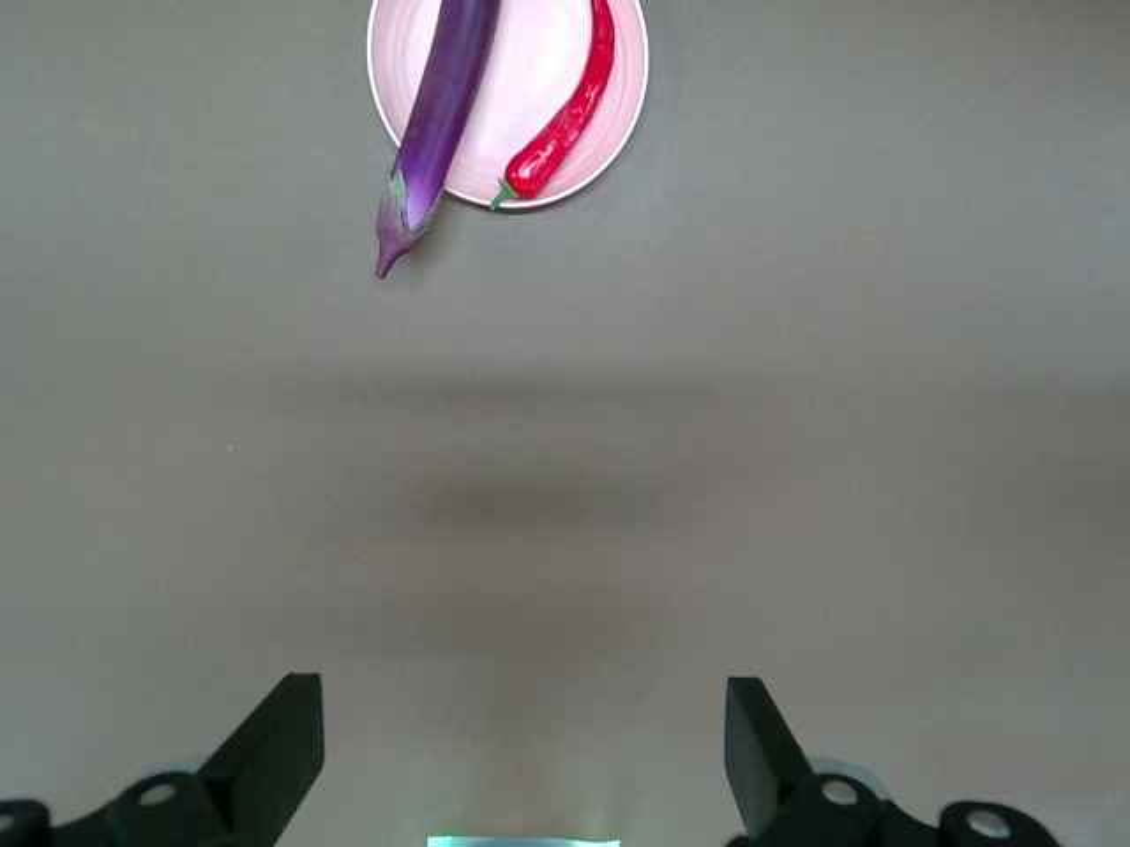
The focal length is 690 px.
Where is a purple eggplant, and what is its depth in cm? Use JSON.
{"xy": [436, 115], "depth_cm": 46.4}
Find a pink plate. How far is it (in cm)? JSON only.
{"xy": [532, 64], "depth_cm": 49.8}
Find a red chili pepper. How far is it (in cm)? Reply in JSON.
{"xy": [569, 115], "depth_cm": 48.8}
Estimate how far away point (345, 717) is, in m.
0.64
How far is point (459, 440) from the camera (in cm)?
57.1
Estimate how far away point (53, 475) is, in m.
0.56
